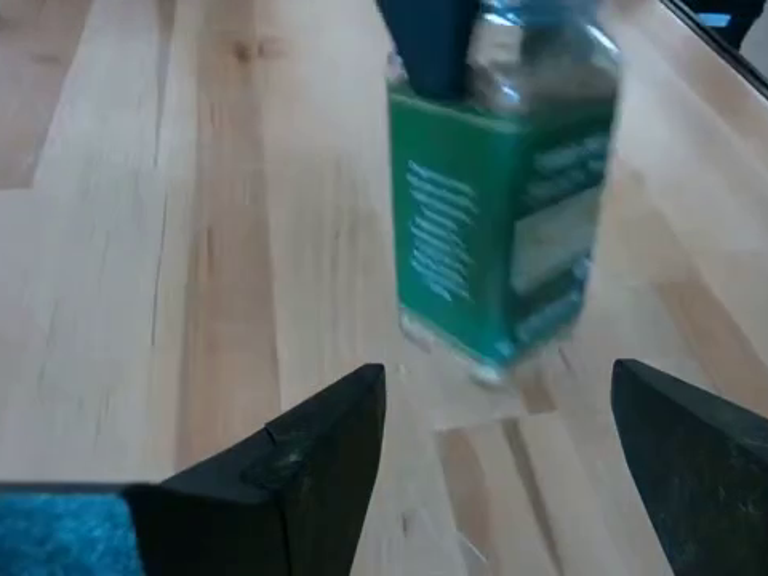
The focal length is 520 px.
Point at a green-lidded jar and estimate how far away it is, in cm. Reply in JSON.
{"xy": [498, 151], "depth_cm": 10.2}
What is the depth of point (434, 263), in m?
0.127
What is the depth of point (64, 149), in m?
0.214
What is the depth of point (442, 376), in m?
0.175
